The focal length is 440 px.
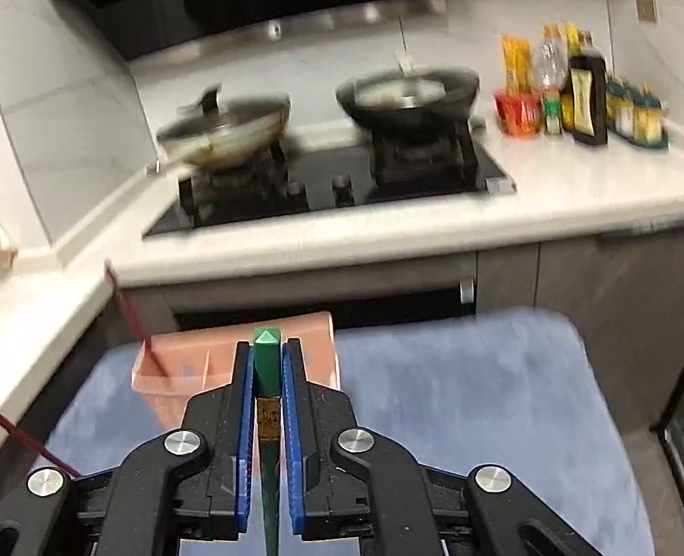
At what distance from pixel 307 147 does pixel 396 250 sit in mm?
601

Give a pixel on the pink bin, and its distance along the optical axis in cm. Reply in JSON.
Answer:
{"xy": [167, 387], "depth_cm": 36.4}

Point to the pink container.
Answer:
(310, 339)

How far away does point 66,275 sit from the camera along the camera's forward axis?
2.528 ft

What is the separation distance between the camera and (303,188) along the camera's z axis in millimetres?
854

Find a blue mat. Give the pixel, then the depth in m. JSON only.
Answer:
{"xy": [446, 410], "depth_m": 0.473}

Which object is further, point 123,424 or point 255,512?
point 123,424

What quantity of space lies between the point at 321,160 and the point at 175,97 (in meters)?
0.50

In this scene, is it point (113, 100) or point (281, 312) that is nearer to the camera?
point (281, 312)

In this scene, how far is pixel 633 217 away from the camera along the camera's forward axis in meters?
0.68

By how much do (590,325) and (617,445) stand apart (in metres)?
0.51

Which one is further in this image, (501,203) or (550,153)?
(550,153)

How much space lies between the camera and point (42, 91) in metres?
0.73

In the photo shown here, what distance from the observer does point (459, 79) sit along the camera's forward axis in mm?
873

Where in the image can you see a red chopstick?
(130, 311)

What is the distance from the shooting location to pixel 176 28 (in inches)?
37.66

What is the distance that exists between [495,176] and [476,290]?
0.745ft

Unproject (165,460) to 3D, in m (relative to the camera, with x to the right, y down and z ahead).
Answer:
(-0.029, 0.032, 0.067)

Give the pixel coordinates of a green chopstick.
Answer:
[265,360]

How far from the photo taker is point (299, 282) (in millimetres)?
789

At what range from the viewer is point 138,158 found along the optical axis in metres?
1.14

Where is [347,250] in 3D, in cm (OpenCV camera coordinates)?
(1.0, -4.5, 73.7)
